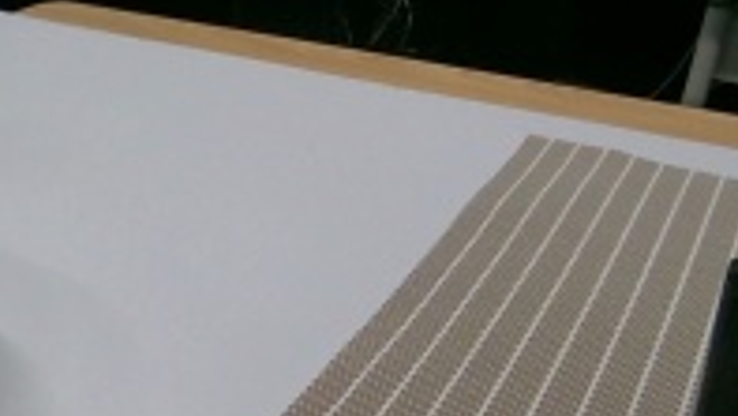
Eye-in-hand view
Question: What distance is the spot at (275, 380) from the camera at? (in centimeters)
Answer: 26.1 centimeters

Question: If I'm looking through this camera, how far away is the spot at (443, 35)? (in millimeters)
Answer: 1959 millimeters

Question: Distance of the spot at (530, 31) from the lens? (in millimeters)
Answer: 1756 millimeters

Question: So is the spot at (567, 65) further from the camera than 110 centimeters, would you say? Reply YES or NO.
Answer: YES

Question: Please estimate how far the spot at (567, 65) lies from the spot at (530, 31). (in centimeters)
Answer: 10.3 centimeters

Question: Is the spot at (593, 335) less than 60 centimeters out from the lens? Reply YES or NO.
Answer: YES

